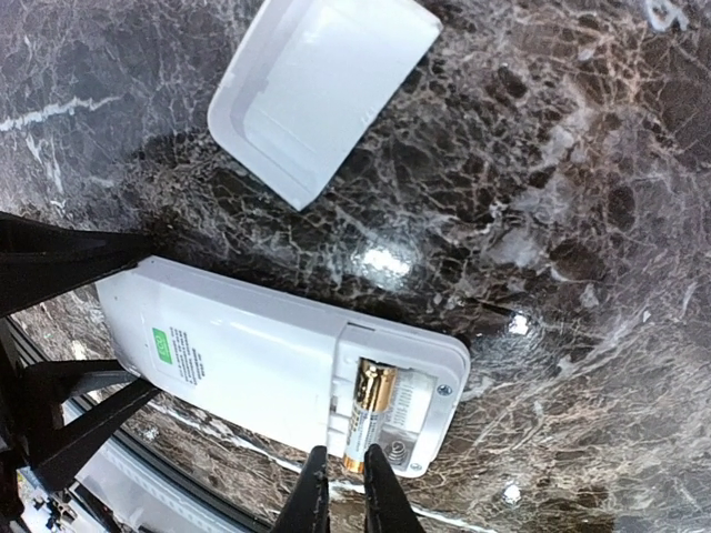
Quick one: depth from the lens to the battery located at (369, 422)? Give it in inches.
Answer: 4.2 inches
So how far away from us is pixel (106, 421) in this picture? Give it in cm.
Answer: 12.9 centimetres
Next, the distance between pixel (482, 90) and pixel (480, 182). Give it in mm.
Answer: 22 millimetres
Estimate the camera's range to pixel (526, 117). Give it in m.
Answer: 0.074 metres
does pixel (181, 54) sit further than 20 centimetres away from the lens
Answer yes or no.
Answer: no
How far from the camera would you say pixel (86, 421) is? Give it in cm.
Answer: 12.5 centimetres
